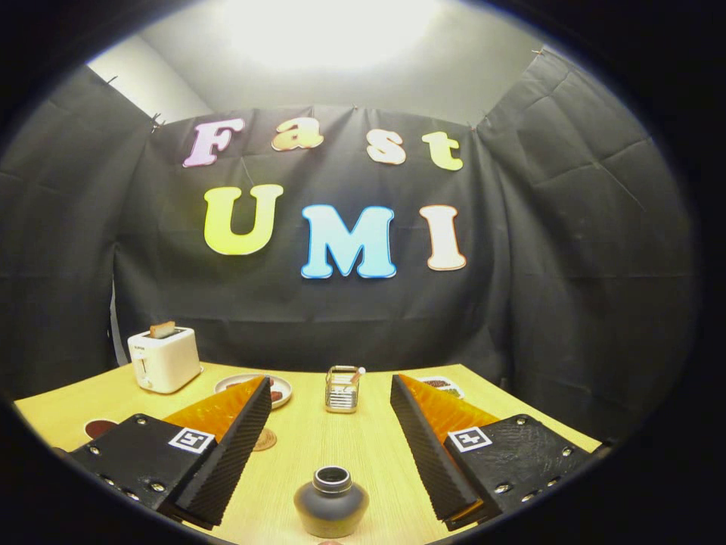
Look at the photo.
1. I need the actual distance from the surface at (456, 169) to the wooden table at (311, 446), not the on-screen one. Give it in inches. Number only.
46.4
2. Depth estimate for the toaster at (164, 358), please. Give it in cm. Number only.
42.5
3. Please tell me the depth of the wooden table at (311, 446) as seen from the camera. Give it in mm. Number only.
319
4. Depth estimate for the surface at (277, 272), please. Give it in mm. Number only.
825
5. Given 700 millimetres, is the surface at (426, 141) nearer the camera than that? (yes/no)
No.
